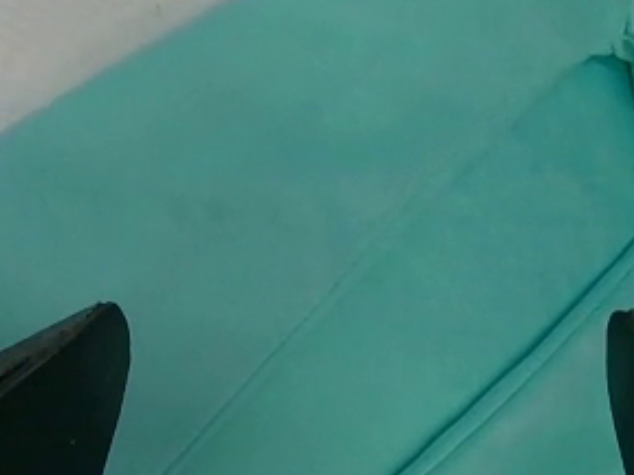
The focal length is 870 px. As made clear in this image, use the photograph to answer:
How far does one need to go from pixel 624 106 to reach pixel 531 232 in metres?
0.076

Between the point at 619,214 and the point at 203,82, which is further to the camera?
the point at 619,214

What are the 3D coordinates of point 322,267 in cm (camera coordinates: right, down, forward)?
(0.2, 0.9, 27.4)

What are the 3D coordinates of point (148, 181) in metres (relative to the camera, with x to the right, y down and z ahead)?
(-0.047, -0.016, 0.247)

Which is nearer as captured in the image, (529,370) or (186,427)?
(186,427)

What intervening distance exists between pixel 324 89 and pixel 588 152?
0.121m

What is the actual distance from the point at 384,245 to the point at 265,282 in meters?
0.045

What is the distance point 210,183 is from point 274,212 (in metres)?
0.022

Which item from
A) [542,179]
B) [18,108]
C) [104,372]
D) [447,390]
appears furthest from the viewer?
[542,179]

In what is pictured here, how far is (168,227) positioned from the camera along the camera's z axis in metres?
0.249

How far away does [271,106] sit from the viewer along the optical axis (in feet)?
0.877

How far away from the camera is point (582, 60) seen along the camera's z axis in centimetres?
33.7

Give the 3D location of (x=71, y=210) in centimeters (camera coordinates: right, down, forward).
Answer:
(-6.5, -0.7, 23.6)

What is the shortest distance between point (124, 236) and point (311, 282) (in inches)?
2.38

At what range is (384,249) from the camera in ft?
0.939

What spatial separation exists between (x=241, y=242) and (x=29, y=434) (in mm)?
148

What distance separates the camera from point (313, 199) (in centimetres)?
27.4

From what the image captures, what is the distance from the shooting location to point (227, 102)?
0.854 feet

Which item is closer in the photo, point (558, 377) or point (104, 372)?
point (104, 372)

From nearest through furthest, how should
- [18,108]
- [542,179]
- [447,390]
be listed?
[18,108] → [447,390] → [542,179]

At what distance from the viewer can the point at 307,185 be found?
0.273 metres

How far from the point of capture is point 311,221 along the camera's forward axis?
0.896 ft

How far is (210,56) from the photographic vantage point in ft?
0.847
